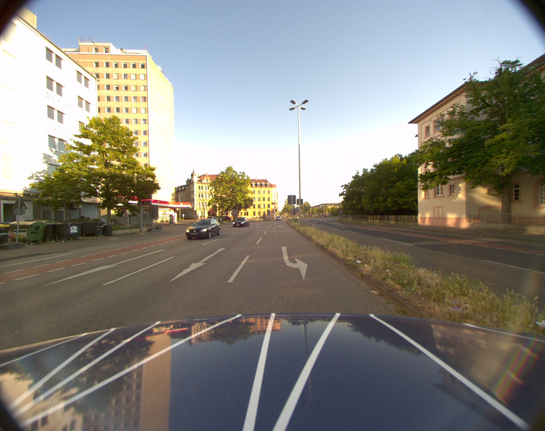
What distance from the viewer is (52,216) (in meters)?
18.3

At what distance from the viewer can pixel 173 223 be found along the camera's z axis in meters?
38.8

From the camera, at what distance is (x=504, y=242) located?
36.1ft

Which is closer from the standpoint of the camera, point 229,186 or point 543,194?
point 543,194

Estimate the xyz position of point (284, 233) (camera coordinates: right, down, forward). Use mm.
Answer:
(925, 1418, 16805)

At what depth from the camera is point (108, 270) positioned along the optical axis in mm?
6423

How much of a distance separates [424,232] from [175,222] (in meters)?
42.7

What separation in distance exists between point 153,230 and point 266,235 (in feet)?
47.1

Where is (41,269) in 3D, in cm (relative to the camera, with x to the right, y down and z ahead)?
(-850, 190, 702)

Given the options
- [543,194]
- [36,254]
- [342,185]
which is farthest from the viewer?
[342,185]

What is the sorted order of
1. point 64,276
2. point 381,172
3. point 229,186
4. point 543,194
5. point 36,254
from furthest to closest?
point 229,186 → point 381,172 → point 543,194 → point 36,254 → point 64,276

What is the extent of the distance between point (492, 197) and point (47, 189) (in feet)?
116

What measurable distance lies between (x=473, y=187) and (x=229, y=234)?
20.1 m

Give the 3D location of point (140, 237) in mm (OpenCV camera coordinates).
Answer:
(-12291, 1801, 17626)

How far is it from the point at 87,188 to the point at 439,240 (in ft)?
84.2

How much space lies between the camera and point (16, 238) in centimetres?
1197

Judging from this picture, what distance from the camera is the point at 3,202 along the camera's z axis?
49.1ft

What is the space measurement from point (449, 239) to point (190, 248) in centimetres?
1592

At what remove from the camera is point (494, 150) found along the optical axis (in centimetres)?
1223

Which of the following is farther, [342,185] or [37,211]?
[342,185]

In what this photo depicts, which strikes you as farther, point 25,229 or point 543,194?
point 543,194

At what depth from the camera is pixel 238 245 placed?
1088 cm

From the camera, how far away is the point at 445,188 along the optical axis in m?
19.5
